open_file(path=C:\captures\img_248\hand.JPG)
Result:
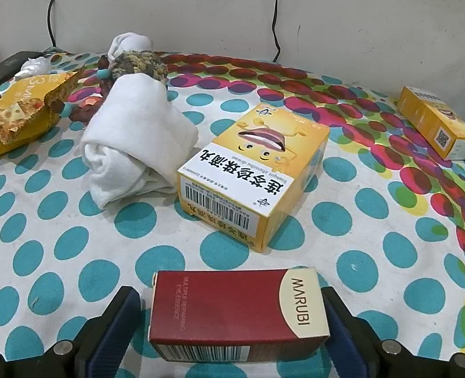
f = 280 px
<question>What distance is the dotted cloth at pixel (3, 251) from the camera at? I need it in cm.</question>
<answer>Its depth is about 12.7 cm.</answer>
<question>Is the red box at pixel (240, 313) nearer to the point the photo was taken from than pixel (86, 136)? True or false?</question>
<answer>true</answer>
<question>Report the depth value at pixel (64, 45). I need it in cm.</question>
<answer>It's about 38.1 cm away.</answer>
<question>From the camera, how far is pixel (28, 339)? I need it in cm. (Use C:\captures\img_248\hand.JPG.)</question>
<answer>It's 9.3 cm away.</answer>
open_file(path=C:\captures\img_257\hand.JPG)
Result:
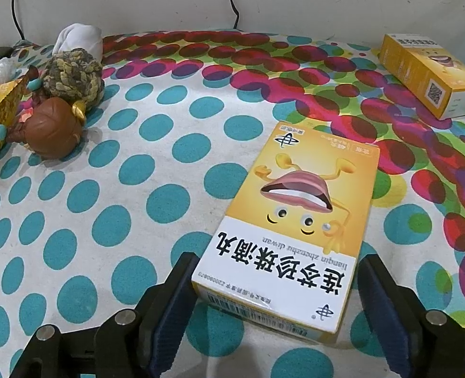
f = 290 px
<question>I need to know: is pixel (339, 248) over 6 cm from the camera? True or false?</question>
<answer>true</answer>
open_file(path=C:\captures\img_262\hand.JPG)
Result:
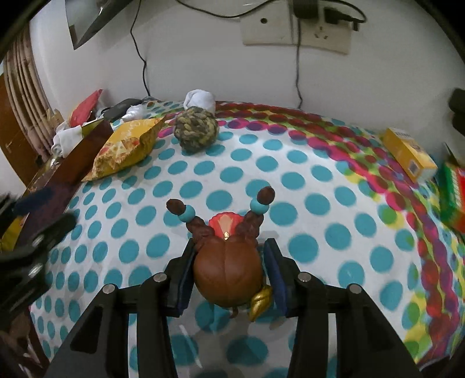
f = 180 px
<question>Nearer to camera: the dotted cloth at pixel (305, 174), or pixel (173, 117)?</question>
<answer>Should be the dotted cloth at pixel (305, 174).</answer>
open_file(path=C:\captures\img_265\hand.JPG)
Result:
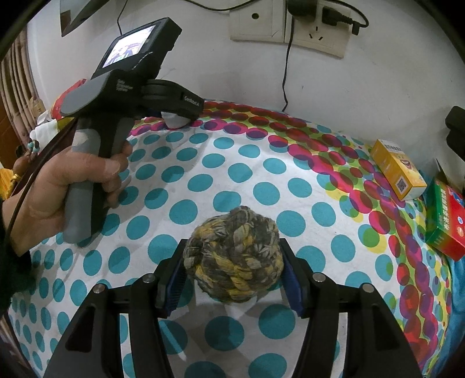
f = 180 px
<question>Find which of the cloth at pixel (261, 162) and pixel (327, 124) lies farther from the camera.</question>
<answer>Pixel (327, 124) is farther.</answer>
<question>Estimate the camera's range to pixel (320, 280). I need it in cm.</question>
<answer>Maybe 7.0 cm.</answer>
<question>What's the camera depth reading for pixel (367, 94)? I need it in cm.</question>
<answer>I'd estimate 16.5 cm.</answer>
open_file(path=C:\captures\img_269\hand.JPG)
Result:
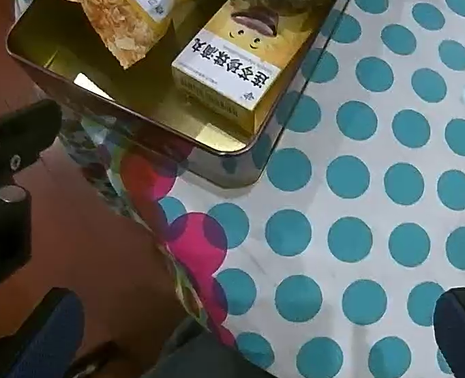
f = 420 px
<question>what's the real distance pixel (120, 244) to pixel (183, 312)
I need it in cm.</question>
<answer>I'd say 18.5 cm.</answer>
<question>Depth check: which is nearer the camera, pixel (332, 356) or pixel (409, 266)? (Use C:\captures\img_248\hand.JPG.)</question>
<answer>Pixel (332, 356).</answer>
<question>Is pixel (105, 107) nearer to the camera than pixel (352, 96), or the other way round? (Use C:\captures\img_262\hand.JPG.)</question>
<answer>Going with pixel (352, 96).</answer>
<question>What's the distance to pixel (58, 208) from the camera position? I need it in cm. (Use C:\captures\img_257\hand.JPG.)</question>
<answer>Maybe 15.9 cm.</answer>
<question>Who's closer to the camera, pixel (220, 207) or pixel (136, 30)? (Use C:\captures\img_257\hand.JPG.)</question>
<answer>It's pixel (220, 207).</answer>
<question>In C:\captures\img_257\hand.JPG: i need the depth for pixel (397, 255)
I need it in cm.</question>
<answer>About 11.5 cm.</answer>
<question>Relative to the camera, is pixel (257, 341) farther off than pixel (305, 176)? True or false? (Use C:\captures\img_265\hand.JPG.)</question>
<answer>false</answer>
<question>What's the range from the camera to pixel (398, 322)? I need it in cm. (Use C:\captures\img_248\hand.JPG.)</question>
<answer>10.1 cm, roughly.</answer>
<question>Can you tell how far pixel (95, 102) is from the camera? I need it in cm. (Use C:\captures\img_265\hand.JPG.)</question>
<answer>Depth: 7.4 cm.</answer>
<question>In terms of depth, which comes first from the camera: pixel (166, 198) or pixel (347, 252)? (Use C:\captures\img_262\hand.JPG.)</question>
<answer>Pixel (347, 252) is closer.</answer>
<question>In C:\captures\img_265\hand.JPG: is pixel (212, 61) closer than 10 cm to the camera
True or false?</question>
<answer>false</answer>
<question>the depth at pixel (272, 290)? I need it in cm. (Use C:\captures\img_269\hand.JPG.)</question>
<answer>That's 21.3 cm.</answer>
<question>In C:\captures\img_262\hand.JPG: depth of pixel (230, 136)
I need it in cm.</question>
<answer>Close to 23.2 cm.</answer>
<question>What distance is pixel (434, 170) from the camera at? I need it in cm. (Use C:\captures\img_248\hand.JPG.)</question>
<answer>Roughly 18.7 cm from the viewpoint.</answer>
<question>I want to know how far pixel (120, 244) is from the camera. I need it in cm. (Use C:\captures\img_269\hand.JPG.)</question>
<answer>That's 82.5 cm.</answer>
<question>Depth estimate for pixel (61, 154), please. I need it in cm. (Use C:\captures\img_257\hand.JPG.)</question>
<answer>Looks like 17.8 cm.</answer>
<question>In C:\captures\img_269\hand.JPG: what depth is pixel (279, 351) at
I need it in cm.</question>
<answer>About 20.6 cm from the camera.</answer>
